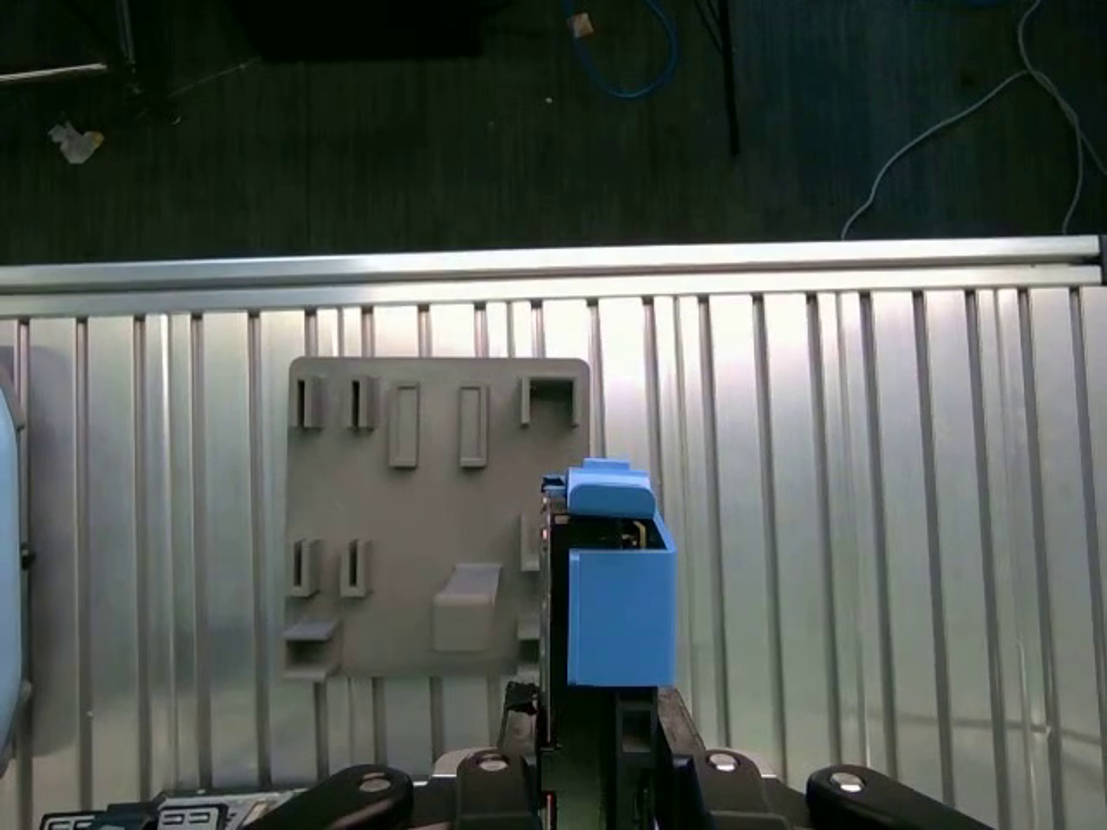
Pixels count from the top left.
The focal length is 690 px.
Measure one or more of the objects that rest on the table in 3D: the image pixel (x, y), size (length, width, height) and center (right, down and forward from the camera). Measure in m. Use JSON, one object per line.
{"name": "gray plastic fixture board", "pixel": [414, 500], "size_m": [0.212, 0.200, 0.145], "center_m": [-0.077, 0.065, 0.401]}

